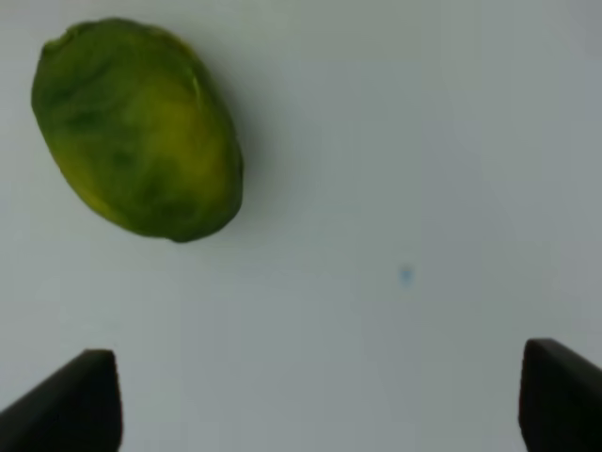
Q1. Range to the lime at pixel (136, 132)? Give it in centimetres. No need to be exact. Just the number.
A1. 18

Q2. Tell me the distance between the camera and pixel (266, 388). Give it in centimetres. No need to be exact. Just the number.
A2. 27

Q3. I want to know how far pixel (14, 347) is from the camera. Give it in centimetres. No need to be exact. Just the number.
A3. 25

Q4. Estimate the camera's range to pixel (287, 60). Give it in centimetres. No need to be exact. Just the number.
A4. 23

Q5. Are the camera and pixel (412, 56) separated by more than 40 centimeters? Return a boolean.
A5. False

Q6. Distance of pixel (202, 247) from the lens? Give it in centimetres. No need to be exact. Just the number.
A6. 25

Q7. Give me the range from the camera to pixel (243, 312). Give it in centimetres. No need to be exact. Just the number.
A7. 26

